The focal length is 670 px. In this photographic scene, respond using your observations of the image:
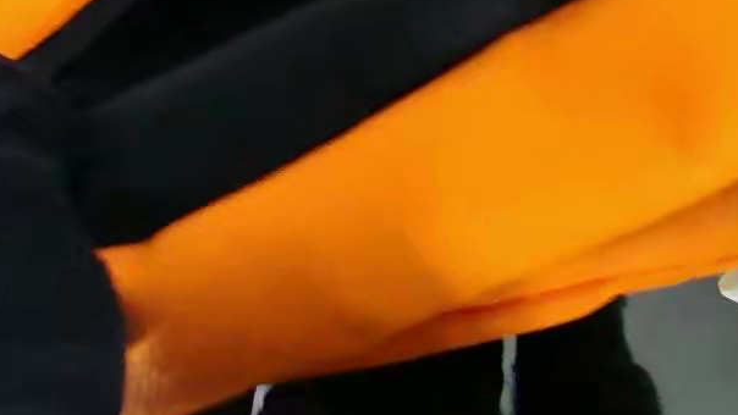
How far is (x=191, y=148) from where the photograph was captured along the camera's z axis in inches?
3.37

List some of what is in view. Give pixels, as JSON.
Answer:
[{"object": "backpack", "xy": [543, 129]}]

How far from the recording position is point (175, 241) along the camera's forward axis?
0.086 m

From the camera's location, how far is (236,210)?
0.286 ft

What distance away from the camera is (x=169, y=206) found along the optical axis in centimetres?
8.6

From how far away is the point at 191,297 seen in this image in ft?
0.285

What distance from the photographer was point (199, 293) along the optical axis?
87 mm
